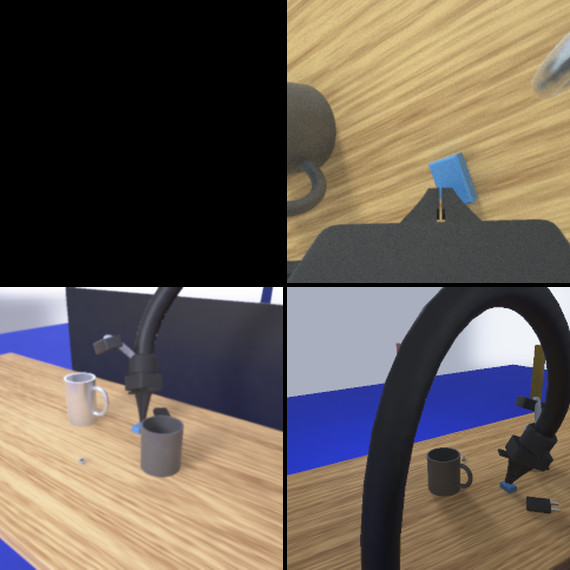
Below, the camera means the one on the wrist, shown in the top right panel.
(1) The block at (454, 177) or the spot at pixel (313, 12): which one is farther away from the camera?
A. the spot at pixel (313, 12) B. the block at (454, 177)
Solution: A
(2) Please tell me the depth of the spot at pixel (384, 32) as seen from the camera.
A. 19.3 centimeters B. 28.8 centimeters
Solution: A
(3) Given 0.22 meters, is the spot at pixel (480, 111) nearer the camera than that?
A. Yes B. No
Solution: A
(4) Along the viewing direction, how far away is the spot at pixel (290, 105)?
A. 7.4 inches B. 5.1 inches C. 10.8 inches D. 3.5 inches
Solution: A
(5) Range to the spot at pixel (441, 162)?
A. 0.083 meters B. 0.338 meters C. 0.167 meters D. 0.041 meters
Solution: C
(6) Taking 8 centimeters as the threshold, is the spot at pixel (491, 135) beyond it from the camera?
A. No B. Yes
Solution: B
